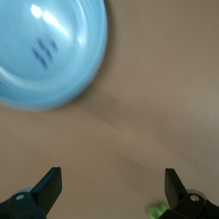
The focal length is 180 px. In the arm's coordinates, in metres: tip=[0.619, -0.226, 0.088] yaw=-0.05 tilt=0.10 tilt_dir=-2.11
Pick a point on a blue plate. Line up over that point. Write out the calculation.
Blue plate: pixel (31, 50)
Where the gripper would land: (119, 143)
Error right in the picture ≈ -0.113 m
Error up in the picture ≈ 0.131 m
Picture right, in the arm's axes = (cos(yaw), sin(yaw)) = (cos(-0.05), sin(-0.05)) = (0.999, -0.050)
Picture up, in the arm's axes = (-sin(yaw), cos(yaw)) = (0.050, 0.999)
Move = error right × picture right + error up × picture up = -0.113 × (0.999, -0.050) + 0.131 × (0.050, 0.999) = (-0.106, 0.137) m
Goal = tip + move = (0.619, -0.226) + (-0.106, 0.137) = (0.513, -0.089) m
Distance to move = √((-0.106)² + 0.137²) = 0.173 m
Already lined up (within 0.02 m)? 0.173 ≥ 0.02, so no
